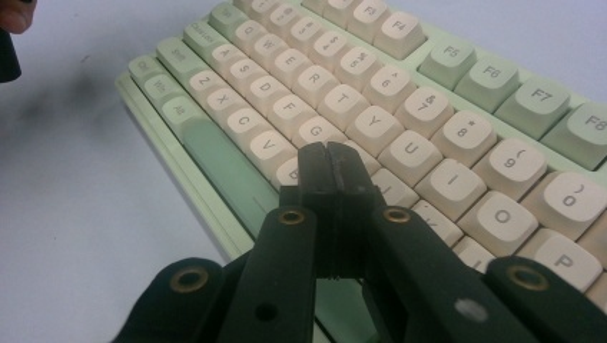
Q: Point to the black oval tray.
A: I can't find the black oval tray in this picture.
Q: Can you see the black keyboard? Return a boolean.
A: False
